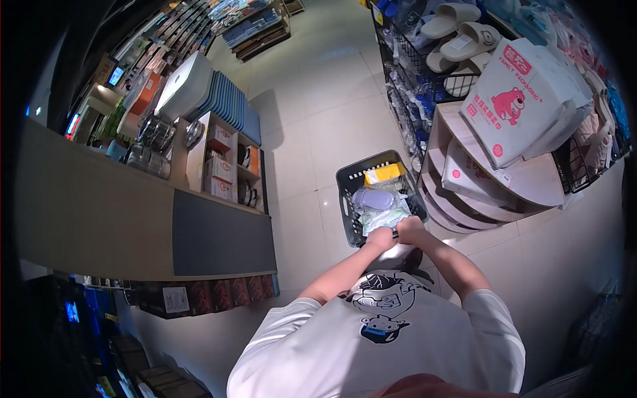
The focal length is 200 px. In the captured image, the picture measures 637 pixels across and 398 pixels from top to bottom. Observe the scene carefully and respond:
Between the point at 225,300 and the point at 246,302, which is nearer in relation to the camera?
the point at 225,300

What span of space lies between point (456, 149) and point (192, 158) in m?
1.582

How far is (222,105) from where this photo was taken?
4.744ft

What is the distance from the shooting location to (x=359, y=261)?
545 millimetres

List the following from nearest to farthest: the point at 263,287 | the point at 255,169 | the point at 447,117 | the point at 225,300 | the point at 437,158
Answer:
the point at 447,117 → the point at 437,158 → the point at 225,300 → the point at 263,287 → the point at 255,169

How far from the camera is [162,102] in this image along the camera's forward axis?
116.4 cm

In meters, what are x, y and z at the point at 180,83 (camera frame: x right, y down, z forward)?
(-1.141, -0.935, 1.085)

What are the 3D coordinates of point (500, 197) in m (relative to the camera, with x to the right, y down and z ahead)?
(0.663, -0.020, 0.562)

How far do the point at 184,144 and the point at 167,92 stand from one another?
24.96 inches

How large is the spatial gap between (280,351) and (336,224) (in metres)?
1.400

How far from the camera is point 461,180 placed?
60.9 cm

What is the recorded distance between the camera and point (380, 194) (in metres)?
1.083

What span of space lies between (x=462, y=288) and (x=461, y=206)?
2.404ft

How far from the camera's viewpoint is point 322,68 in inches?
80.61

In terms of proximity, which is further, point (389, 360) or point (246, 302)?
point (246, 302)

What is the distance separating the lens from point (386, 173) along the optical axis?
1.142 meters

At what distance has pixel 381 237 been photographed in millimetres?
600

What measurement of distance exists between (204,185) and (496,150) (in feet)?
5.101

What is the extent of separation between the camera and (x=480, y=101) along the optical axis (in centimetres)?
36.2

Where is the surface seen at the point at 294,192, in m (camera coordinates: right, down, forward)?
(-0.278, -0.088, 1.785)

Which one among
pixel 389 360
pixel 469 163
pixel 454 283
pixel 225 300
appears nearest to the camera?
pixel 389 360

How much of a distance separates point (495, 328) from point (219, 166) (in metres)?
1.656
